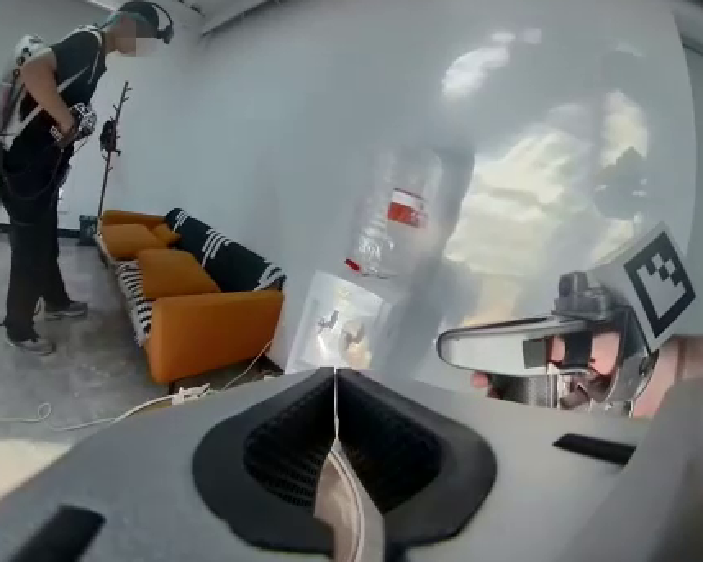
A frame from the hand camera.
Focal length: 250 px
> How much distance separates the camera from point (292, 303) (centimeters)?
It's roughly 134.1 cm from the lens.
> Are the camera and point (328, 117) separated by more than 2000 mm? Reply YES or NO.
NO
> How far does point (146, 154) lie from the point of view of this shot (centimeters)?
Point (146, 154) sits about 195.8 cm away.
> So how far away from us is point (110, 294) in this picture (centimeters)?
It's about 140.4 cm away.
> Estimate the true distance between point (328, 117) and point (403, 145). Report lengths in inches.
19.3 in or so.
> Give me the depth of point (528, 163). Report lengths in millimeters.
It's about 767 mm away.
